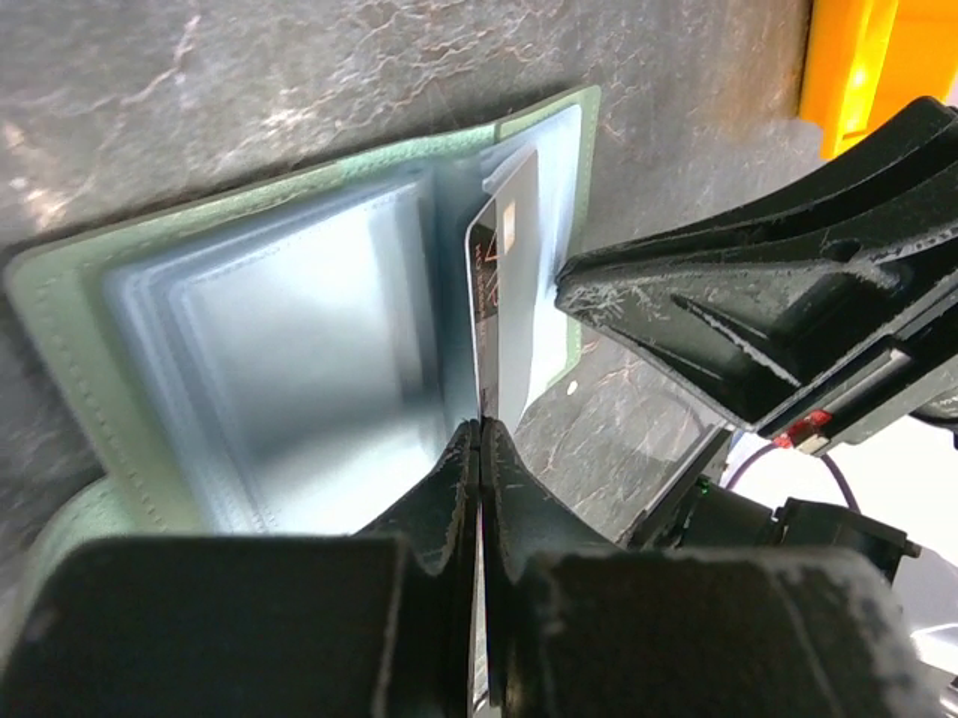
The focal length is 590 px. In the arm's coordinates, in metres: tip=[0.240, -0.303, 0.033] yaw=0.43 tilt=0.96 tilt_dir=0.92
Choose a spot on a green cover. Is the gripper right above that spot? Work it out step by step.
Green cover: at (54, 280)
Where the gripper would land: (419, 411)
Gap right in the picture ≈ -0.071 m
Gap up in the picture ≈ 0.056 m
Picture right, in the arm's axes = (cos(yaw), sin(yaw)) = (cos(0.43), sin(0.43)) = (0.909, 0.417)
Picture up, in the arm's axes = (-sin(yaw), cos(yaw)) = (-0.417, 0.909)
Move = gap right × picture right + gap up × picture up = -0.071 × (0.909, 0.417) + 0.056 × (-0.417, 0.909) = (-0.088, 0.021) m
Goal = tip + move = (0.240, -0.303) + (-0.088, 0.021) = (0.152, -0.282) m
Distance to move = √((-0.088)² + 0.021²) = 0.090 m
Lined up (within 0.02 m)? 0.090 ≥ 0.02, so no
